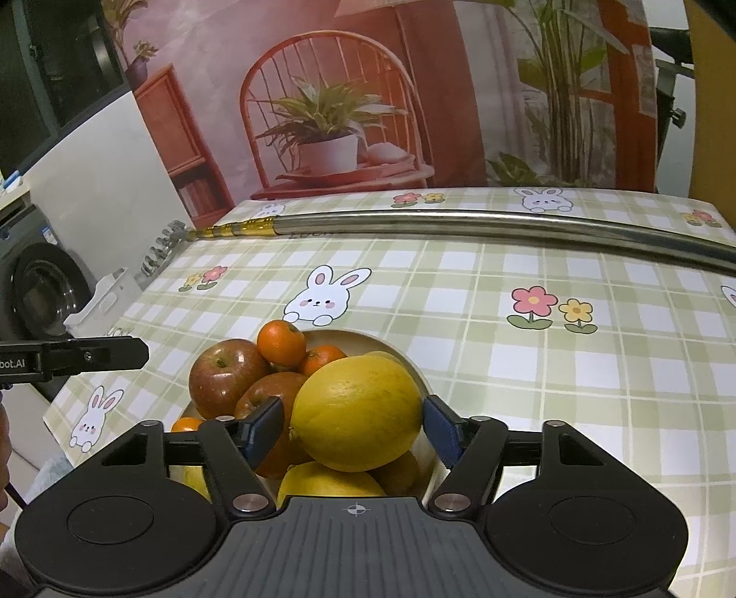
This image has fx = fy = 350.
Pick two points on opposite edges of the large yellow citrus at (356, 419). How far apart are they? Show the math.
Actual size ≈ 4.6 cm
Endpoints: (356, 356), (356, 471)
Size in pixels = 471 - 356 = 115 px
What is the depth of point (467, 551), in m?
0.044
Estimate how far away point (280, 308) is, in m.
0.363
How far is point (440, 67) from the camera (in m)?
0.503
